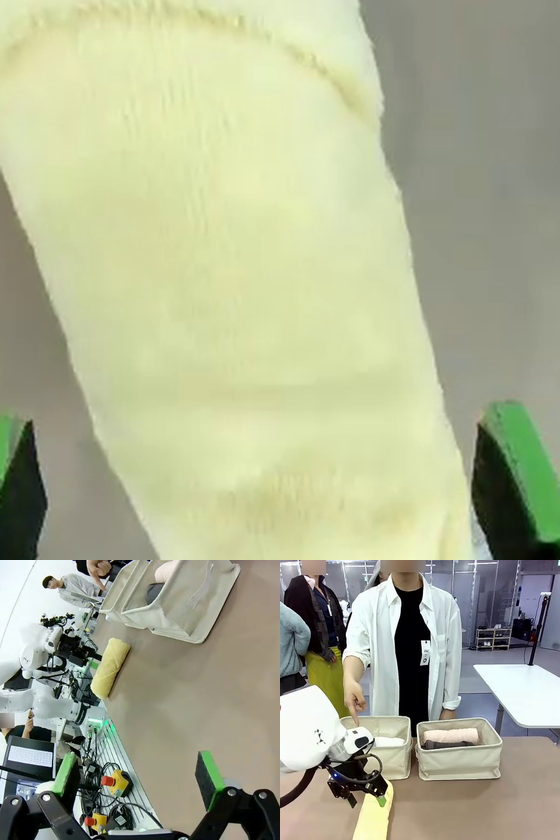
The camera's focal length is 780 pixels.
Report the point-to-point distance between the yellow towel at x=204, y=288 and pixel x=76, y=405. Measure in mm.
Answer:
91
What's the camera's distance to pixel x=331, y=163 in mm?
Answer:
136
For this image, determine the depth of the yellow towel at x=204, y=288. Measure in mm.
Answer:
139
